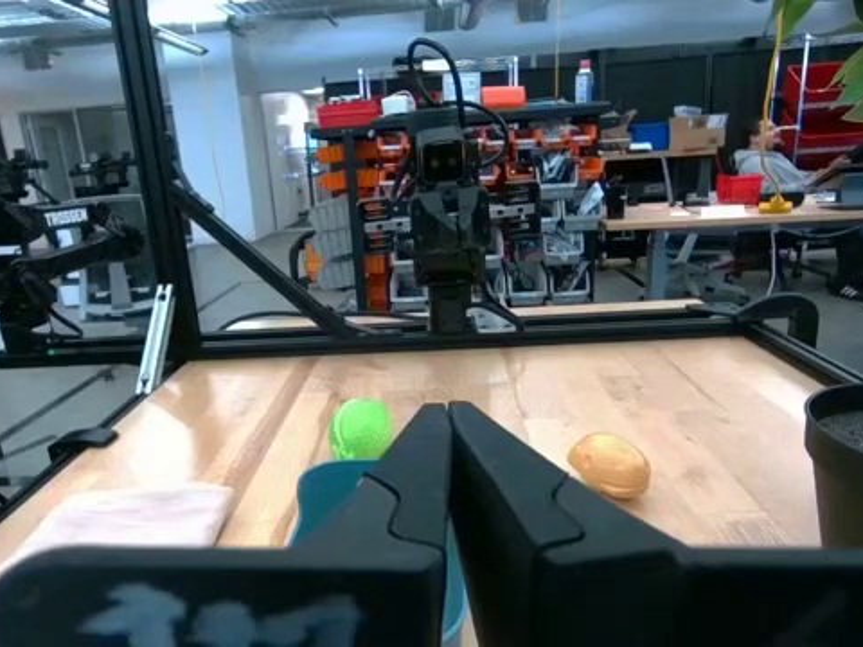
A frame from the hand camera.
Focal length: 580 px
Query: Find the gripper displacement, left-right and up-down in the camera view, that aligns it with the container located at 326,484.
Result: 0.051 metres to the left, then 0.173 metres down
Query: Which way should the end effector shift to line up with the bright green ball, left or right?
Result: left
Query: Ignoring left-right and up-down, how far ahead of the fingers along the tool axis is the container located at 326,484?
Result: ~0.223 metres
Query: I want to know how far the bright green ball is from the camera.
Result: ~0.487 metres
Query: In the wrist camera's image, what's the vertical gap between the bright green ball and the gripper's pointing direction?
Result: 0.194 metres down
